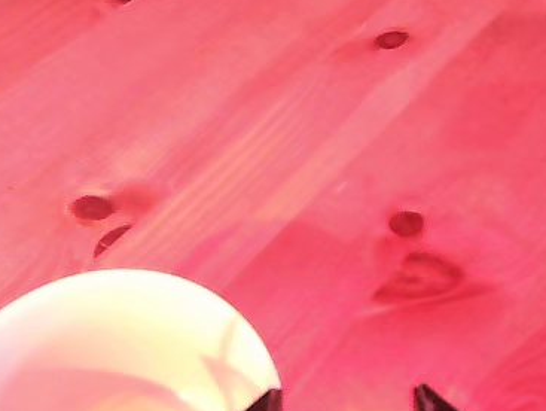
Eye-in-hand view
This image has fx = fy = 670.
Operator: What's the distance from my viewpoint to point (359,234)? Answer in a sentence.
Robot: Point (359,234) lies at roughly 0.279 m from the camera.
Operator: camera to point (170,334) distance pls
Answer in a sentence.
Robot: Point (170,334) appears at a camera distance of 0.191 m.
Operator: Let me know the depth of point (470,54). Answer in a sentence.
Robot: From where the picture was taken, point (470,54) is about 0.338 m away.
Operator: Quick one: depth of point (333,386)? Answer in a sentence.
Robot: The z-distance from the camera to point (333,386) is 0.243 m.
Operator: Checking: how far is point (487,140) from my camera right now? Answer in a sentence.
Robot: The image puts point (487,140) at a depth of 0.308 m.
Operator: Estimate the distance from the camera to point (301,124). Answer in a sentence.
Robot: The scene depth at point (301,124) is 0.311 m.
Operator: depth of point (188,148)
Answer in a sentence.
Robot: The image puts point (188,148) at a depth of 0.302 m.
